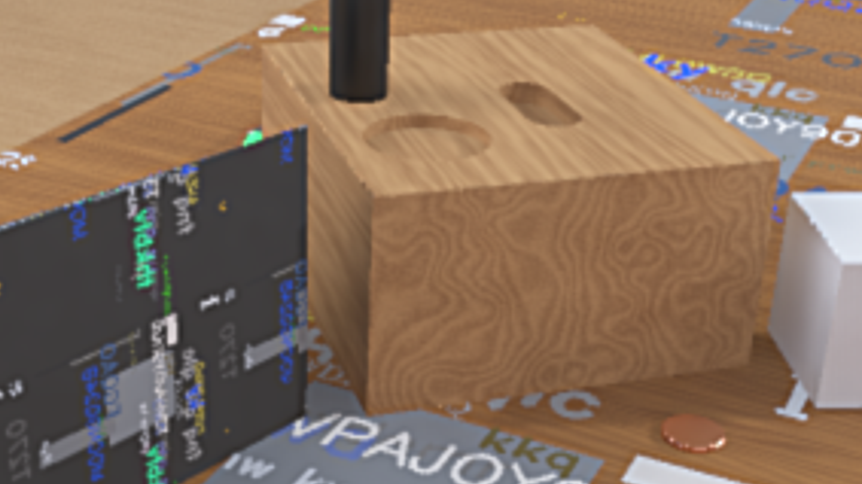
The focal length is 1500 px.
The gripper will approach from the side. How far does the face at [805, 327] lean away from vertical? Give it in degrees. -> 0 degrees
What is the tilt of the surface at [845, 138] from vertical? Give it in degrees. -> 90 degrees
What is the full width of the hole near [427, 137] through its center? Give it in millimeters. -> 39 mm
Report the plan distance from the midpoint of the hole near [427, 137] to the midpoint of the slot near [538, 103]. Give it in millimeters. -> 49 mm
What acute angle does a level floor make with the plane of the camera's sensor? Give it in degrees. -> 65 degrees
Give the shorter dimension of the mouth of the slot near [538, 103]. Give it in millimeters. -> 18 mm
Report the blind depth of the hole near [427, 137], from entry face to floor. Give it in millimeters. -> 5 mm
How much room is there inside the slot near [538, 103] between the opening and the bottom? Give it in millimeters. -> 7 mm
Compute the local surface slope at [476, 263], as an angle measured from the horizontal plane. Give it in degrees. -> 90 degrees
